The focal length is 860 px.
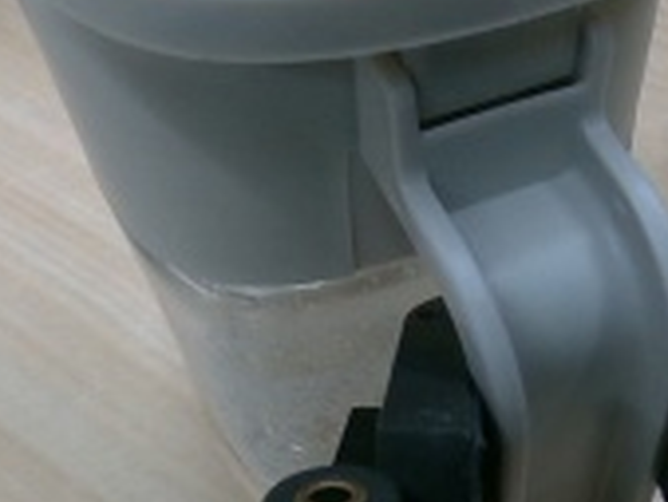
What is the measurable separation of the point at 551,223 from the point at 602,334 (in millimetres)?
12

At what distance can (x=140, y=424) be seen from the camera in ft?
0.568

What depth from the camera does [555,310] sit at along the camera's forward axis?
83 mm

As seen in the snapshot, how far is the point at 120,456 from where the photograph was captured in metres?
0.170

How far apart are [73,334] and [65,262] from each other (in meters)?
0.019

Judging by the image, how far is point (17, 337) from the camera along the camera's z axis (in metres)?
0.189

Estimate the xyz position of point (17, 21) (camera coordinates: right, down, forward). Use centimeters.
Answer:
(-8.3, -6.1, 25.5)

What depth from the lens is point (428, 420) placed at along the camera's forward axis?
0.075 metres

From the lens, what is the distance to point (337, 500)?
72 millimetres

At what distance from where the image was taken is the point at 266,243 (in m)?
0.095

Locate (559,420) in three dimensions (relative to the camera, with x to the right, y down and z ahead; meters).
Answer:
(0.023, 0.018, 0.086)

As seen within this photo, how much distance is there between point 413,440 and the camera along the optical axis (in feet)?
0.241

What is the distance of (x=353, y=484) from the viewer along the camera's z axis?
72mm

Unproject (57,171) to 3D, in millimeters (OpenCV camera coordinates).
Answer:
(-63, -18, 218)

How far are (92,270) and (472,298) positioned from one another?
137 mm
